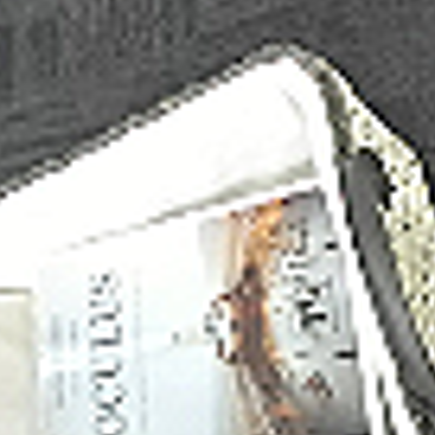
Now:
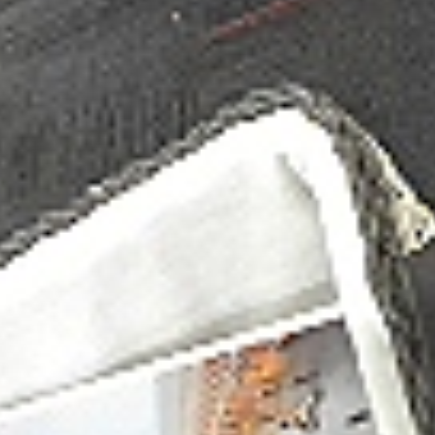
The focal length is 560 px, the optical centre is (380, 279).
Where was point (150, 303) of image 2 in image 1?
[193, 172]
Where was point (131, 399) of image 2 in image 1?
[179, 236]
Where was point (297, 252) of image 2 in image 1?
[291, 142]
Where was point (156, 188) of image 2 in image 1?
[208, 101]
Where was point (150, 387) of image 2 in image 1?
[193, 229]
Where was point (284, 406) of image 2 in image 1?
[284, 239]
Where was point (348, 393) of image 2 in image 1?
[322, 232]
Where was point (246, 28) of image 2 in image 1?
out of view
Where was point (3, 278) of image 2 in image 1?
[106, 153]
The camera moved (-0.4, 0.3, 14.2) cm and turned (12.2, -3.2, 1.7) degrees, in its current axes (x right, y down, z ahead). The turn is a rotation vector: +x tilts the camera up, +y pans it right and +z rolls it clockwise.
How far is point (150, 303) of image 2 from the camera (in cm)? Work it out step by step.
In image 1: (193, 172)
Lens distortion: small
Without the rotation = (193, 172) rotated by (-12.2, 3.2, -1.7) degrees = (229, 298)
Shift in x = 229 − 150 = 79 px
Pixels from centre = 229 − 380 = -151 px
Depth = (focal length × move right − pixels from centre × move ahead) / shift = (560 × (-0.4) − (-151) × 14.2) / 79 = (-224 − (-2144.2)) / 79 = 1920.2 / 79 = 24.3 cm
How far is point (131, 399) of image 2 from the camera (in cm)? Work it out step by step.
In image 1: (179, 236)
Lens distortion: small
Without the rotation = (179, 236) rotated by (-12.2, 3.2, -1.7) degrees = (213, 361)
Shift in x = 213 − 131 = 82 px
Pixels from centre = 213 − 380 = -167 px
Depth = (focal length × move right − pixels from centre × move ahead) / shift = (560 × (-0.4) − (-167) × 14.2) / 82 = (-224 − (-2371.4)) / 82 = 2147.4 / 82 = 26.2 cm
